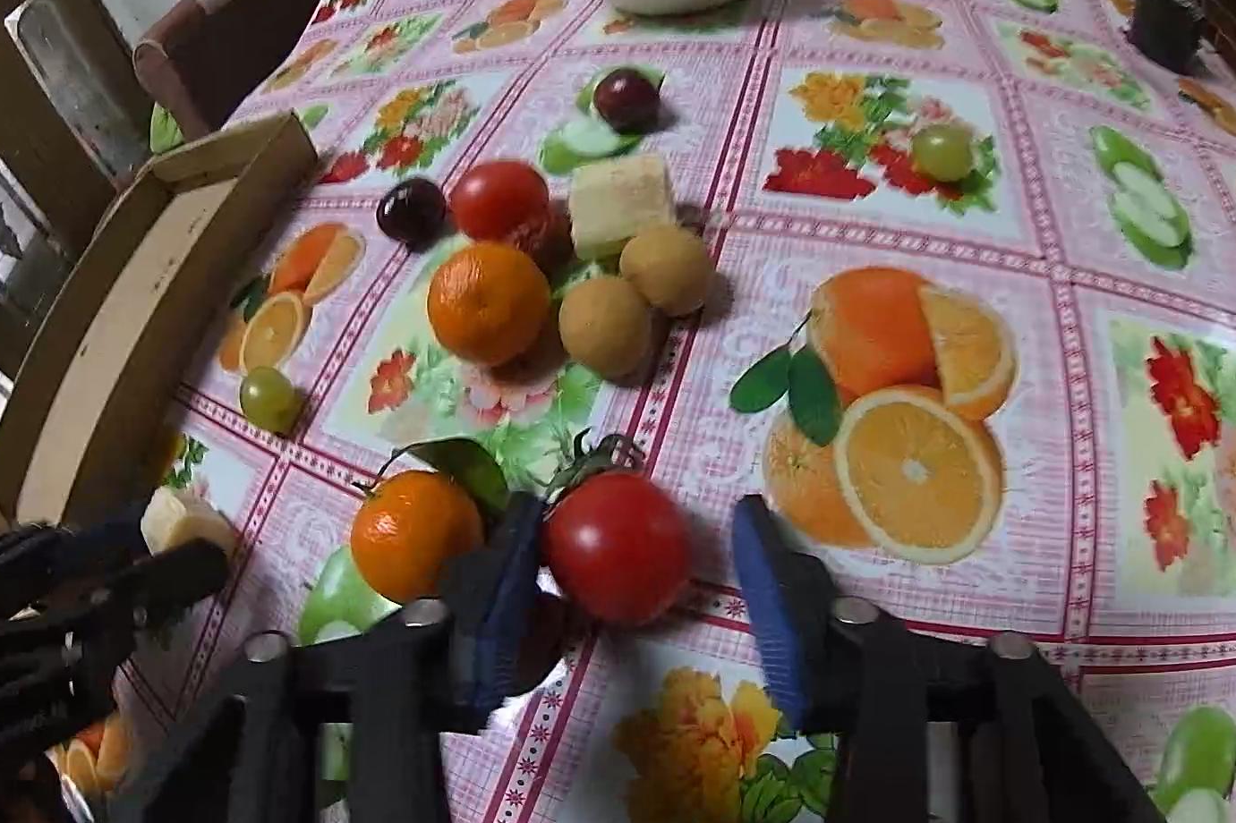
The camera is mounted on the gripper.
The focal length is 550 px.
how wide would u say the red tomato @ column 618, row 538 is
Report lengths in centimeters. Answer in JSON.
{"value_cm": 3.2}
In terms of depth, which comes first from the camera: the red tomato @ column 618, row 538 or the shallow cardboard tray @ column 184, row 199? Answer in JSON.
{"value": "red tomato"}
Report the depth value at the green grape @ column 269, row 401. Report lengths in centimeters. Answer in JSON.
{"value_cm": 16.2}
